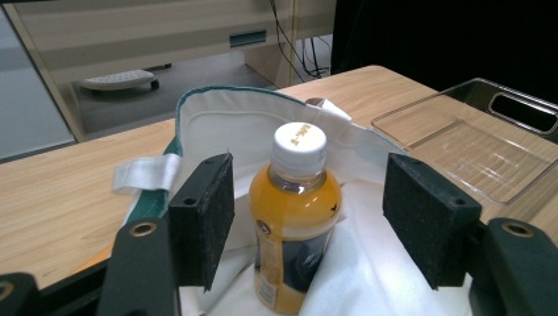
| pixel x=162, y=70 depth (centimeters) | 204.6 |
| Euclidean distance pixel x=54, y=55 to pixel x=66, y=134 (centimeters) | 34.2 |
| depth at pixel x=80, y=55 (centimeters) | 115.8 |
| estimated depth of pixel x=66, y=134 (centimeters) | 126.5 |
